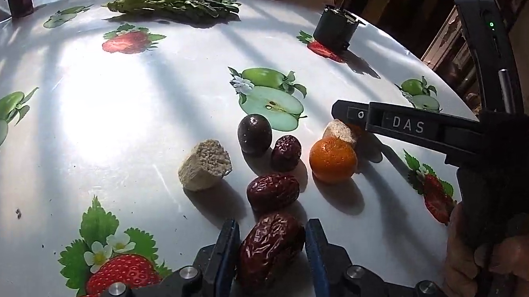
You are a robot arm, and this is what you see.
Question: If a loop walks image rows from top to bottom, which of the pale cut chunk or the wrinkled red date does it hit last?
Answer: the wrinkled red date

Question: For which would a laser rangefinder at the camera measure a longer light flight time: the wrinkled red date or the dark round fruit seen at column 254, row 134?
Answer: the dark round fruit

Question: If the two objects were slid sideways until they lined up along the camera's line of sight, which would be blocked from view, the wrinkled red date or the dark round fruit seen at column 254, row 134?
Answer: the dark round fruit

